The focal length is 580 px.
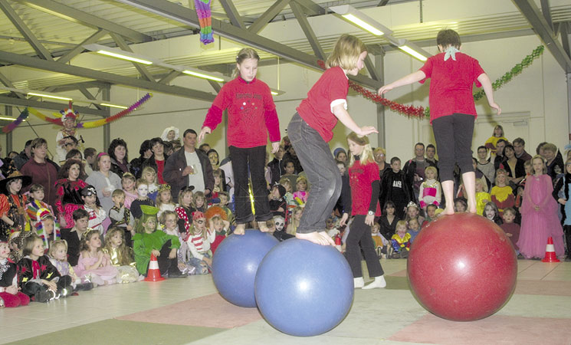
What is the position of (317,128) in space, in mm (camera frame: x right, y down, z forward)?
(269, -368, 4812)

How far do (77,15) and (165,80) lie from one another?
4.19 m

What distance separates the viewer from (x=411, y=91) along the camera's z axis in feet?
56.7

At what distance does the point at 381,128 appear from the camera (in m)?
17.6

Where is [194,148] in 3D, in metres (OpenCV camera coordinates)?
(-1.63, -0.43, 10.33)

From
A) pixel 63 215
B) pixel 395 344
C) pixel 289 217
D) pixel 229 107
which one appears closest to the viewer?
pixel 395 344

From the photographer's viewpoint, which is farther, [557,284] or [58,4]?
[58,4]

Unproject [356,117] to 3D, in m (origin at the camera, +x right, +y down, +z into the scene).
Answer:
(2.27, -1.74, 18.34)

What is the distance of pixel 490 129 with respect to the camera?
16.3 metres

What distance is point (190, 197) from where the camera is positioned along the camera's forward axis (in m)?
9.68

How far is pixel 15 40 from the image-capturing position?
16.9 metres

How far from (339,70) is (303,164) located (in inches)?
33.4

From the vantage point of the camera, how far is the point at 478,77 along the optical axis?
18.5ft

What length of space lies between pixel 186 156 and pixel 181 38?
760cm

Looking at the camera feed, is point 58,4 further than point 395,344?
Yes

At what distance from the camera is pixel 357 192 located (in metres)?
7.03

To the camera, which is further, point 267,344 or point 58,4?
point 58,4

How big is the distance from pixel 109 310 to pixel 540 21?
9.93 meters

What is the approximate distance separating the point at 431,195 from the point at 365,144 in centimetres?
514

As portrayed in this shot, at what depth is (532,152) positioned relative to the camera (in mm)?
15781

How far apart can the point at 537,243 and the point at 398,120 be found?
26.6 ft

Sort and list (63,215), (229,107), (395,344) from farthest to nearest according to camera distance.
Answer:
(63,215) → (229,107) → (395,344)

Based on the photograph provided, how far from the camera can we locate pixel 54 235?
315 inches
